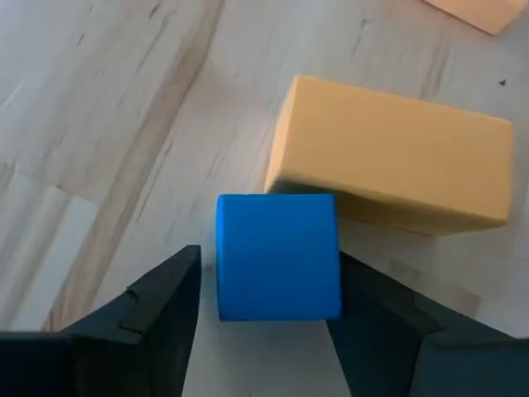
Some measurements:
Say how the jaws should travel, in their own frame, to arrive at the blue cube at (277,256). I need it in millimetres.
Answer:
Right: 0 mm, then up: 14 mm, then back: 21 mm
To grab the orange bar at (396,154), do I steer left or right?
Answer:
Right
